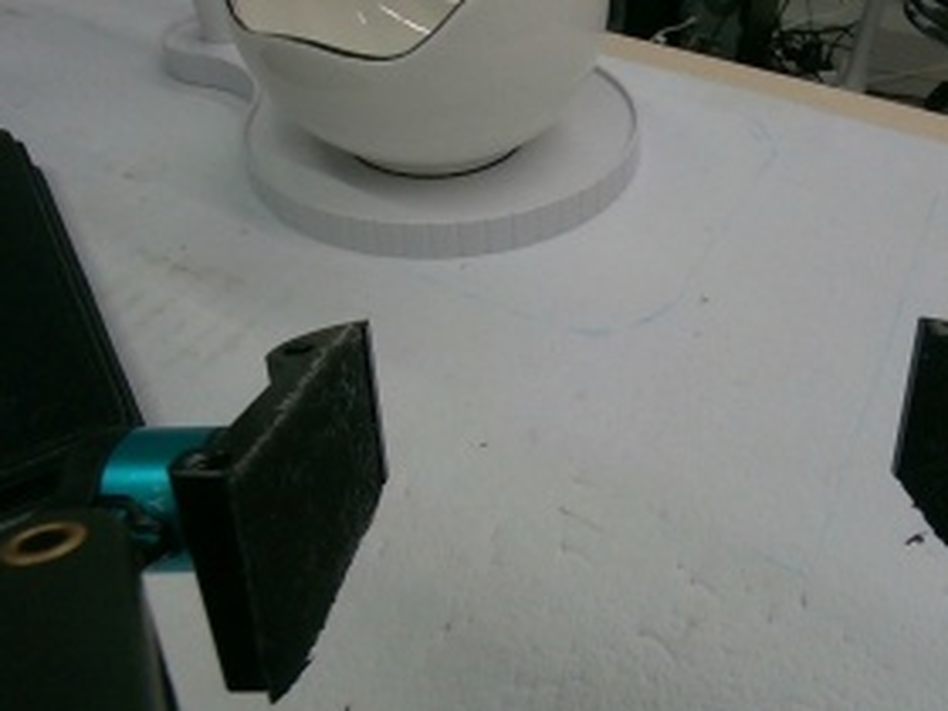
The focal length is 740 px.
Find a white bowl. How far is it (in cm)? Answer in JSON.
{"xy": [424, 82], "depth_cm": 23.0}
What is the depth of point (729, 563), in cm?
18.8
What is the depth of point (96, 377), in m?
0.204
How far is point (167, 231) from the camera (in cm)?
27.7
